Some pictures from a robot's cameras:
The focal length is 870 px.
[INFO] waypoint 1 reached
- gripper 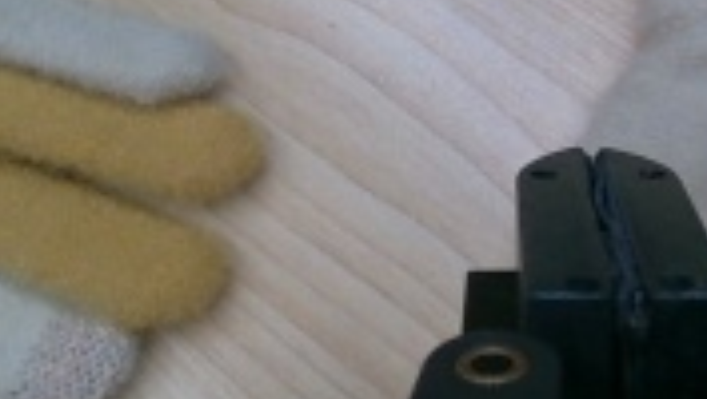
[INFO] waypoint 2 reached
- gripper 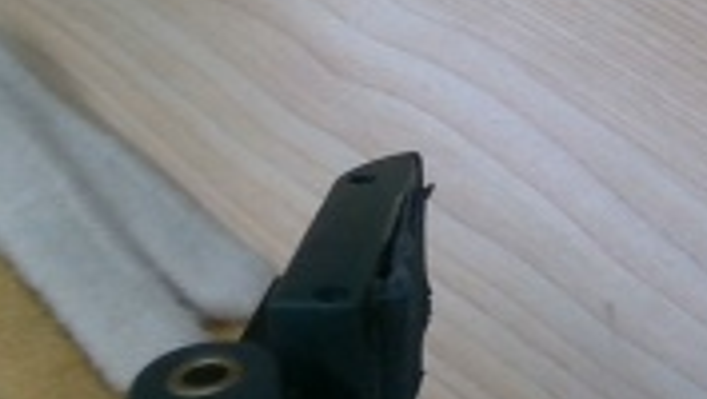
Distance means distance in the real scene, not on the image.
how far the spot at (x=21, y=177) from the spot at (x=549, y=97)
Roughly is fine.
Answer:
122 millimeters.
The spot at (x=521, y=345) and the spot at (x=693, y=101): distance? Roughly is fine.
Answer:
77 millimeters.
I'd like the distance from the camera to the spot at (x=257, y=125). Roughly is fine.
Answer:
230 millimeters.
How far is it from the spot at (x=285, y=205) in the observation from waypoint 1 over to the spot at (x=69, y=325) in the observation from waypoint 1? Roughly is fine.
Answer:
44 millimeters.
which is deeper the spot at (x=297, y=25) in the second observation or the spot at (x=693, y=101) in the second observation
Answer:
The spot at (x=297, y=25) in the second observation.
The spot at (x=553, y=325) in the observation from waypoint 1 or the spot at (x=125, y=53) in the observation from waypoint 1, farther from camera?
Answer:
The spot at (x=125, y=53) in the observation from waypoint 1.
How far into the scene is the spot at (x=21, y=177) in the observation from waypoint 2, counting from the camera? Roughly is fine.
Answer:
199 millimeters.
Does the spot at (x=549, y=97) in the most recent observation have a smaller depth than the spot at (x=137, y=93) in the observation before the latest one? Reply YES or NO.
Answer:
NO.
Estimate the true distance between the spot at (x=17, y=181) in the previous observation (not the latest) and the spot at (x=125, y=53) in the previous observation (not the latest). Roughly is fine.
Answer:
32 millimeters.
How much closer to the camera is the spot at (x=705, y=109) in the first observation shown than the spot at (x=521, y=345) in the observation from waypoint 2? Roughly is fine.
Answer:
37 millimeters.
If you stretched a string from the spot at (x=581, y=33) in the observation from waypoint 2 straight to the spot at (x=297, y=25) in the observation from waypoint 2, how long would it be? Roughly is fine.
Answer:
77 millimeters.
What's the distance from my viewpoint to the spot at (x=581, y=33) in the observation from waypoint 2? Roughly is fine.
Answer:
225 millimeters.
